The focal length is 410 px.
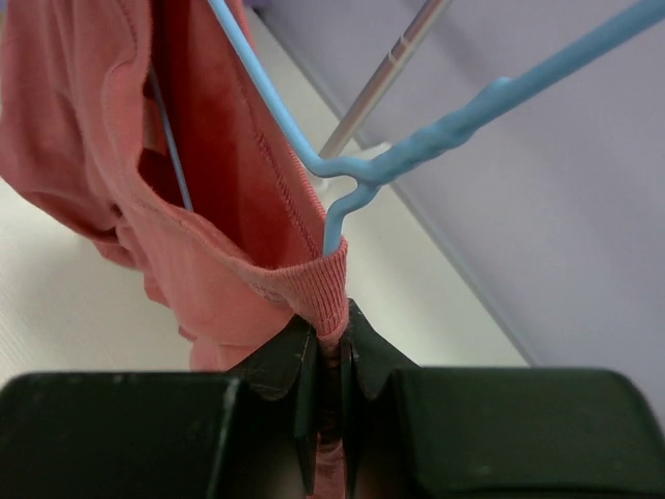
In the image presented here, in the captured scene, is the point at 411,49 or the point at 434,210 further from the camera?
the point at 434,210

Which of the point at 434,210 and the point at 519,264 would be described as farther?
the point at 434,210

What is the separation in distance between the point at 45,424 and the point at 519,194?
66.4 cm

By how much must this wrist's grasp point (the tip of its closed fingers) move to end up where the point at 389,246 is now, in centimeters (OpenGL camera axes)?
(9.7, 2.2, -51.6)

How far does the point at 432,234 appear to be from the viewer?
729 mm

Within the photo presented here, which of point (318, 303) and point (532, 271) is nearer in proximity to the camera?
point (318, 303)

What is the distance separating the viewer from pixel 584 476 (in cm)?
2.9

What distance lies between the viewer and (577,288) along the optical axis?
24.54 inches

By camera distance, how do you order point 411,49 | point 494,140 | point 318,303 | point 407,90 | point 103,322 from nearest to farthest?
point 318,303, point 411,49, point 103,322, point 494,140, point 407,90

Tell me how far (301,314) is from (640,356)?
2.308 feet

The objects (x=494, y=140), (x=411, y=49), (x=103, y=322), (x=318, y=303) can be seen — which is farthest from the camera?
(x=494, y=140)

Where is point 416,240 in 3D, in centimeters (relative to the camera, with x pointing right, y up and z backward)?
(14.9, 1.2, -69.9)

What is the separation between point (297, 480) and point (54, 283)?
17.64 inches

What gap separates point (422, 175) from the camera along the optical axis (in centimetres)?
70.8

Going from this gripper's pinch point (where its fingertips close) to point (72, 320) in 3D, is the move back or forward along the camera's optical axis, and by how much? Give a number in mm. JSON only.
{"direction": "forward", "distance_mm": 273}

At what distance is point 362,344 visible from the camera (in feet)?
0.318

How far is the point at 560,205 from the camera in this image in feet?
1.898

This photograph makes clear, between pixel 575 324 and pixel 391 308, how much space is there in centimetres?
30.8

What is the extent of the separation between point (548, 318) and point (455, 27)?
1.580 ft

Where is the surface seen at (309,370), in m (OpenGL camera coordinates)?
(-0.004, -0.028, -0.092)

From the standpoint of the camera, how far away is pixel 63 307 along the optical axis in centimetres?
42.3

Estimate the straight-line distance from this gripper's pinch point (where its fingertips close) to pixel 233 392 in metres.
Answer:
0.110

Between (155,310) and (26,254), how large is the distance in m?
0.141

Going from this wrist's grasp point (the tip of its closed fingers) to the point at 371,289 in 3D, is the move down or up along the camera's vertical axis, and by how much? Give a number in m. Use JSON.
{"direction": "down", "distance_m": 0.042}

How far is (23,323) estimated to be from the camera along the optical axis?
0.402 m

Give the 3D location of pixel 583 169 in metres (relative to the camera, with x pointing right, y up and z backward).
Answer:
(0.337, 0.103, -0.537)

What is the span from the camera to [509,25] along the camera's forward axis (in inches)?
20.07
